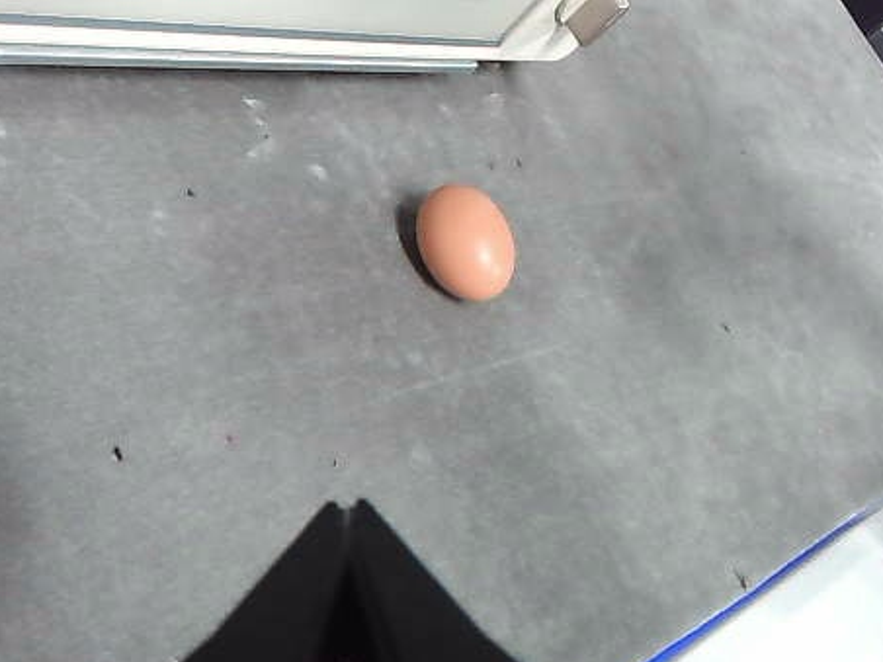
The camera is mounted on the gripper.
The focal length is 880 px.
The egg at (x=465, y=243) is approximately 1.8 in in width.
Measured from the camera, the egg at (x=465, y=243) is 16.4 in away.
